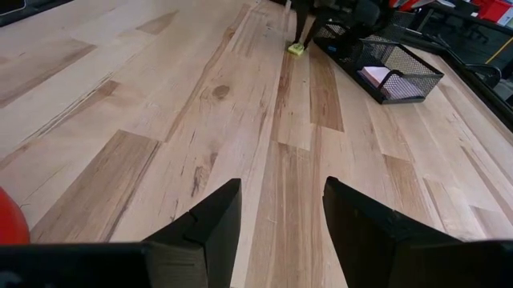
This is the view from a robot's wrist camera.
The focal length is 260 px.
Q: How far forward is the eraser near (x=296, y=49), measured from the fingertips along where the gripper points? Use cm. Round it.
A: 38 cm
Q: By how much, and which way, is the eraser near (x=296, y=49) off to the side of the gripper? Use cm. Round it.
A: 5 cm to the right
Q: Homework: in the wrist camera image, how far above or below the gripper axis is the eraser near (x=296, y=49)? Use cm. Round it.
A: 5 cm up
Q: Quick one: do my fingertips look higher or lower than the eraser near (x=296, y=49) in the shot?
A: lower
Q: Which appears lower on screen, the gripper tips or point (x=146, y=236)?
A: point (x=146, y=236)
